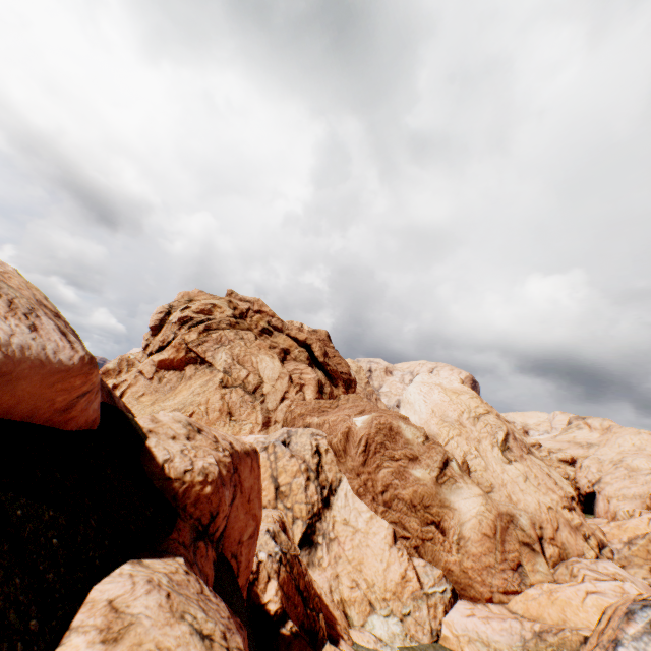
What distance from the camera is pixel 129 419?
717 centimetres

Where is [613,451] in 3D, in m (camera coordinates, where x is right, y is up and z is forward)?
(52.57, -22.90, 59.34)

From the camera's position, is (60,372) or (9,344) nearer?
(9,344)

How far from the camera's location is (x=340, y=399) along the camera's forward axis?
40812 mm

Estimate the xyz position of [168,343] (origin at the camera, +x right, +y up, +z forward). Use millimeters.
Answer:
(-19403, -2198, 40188)

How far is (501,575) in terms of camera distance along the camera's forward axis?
23.3m

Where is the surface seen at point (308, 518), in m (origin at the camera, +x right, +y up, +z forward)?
(-1.26, -14.48, 24.45)

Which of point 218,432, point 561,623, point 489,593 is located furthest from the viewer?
point 489,593

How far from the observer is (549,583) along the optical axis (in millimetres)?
22938

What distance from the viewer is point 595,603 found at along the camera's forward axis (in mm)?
19625

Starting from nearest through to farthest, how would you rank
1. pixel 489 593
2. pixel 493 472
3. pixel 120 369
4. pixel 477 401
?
pixel 489 593 < pixel 493 472 < pixel 477 401 < pixel 120 369

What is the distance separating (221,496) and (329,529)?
69.3 ft

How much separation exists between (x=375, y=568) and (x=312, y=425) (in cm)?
1328

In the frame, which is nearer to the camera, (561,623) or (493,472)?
(561,623)

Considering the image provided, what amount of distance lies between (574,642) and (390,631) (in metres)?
9.61

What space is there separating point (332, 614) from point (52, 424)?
21.4 meters

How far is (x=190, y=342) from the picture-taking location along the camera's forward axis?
39.6 metres

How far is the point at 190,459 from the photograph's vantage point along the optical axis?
7.23m

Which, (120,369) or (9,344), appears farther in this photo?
(120,369)

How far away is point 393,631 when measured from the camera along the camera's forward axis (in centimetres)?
1981

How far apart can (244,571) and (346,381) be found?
45538 millimetres

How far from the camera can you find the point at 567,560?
83.7ft

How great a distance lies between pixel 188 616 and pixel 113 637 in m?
0.77
